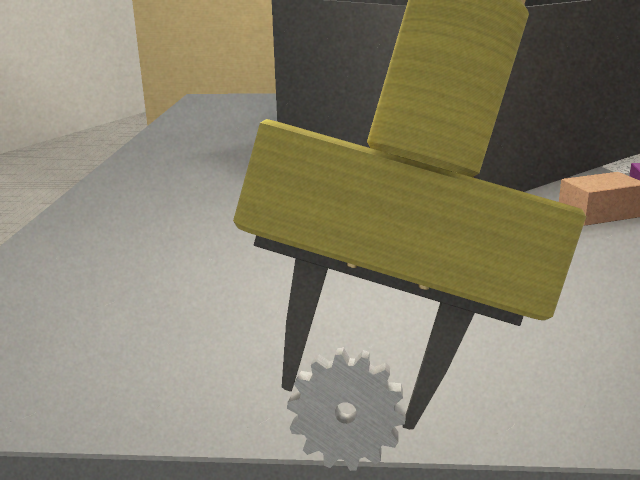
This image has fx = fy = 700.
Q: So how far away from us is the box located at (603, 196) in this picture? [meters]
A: 0.751 m
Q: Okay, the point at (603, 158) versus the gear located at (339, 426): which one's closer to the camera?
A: the gear located at (339, 426)
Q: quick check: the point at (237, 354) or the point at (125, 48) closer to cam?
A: the point at (237, 354)
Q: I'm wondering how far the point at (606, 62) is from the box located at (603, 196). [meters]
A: 0.231 m
